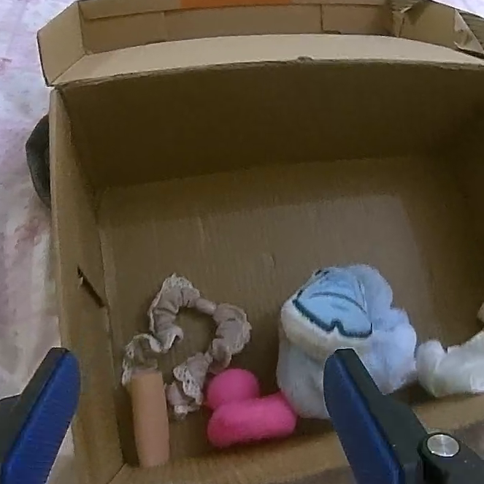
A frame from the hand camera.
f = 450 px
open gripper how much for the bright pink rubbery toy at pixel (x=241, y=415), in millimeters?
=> 37 mm
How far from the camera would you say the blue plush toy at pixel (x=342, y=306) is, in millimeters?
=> 199 mm
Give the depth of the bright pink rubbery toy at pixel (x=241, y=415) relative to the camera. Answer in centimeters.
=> 21 cm
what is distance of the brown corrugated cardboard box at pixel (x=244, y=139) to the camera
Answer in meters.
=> 0.27 m
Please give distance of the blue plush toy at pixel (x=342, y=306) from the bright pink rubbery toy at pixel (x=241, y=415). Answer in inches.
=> 3 in
